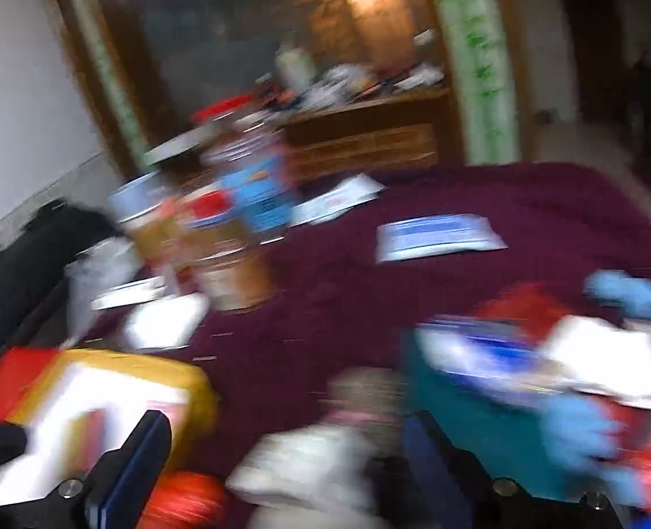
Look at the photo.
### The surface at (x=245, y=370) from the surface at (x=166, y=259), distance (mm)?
210 millimetres

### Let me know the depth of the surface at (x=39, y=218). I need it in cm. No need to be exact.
113 centimetres

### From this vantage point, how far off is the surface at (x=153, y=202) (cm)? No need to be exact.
46 centimetres

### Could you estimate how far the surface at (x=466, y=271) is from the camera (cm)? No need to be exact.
38 centimetres

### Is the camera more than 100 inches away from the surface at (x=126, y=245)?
no

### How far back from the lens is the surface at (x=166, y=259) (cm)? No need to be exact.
44 centimetres

